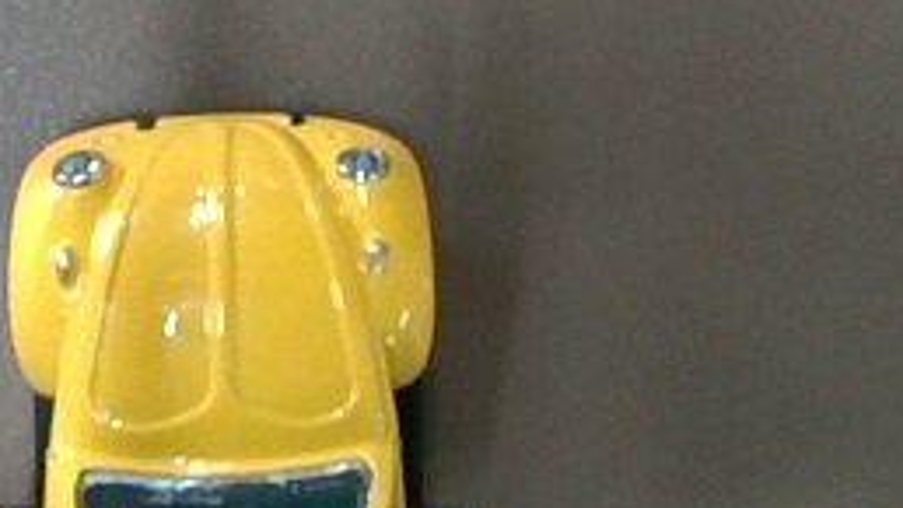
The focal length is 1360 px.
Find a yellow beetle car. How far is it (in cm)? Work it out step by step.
Location: (218, 282)
Opposite edges: (43, 502), (404, 502)
Span in pixels = 404 - 43 = 361 px
Real span ≈ 3.7 cm
Distance = focal length · real span / span in pixels = 1360 · 3.7 / 361 = 13.9 cm
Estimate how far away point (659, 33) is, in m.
0.171
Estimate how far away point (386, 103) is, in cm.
17.0
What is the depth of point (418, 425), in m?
0.171
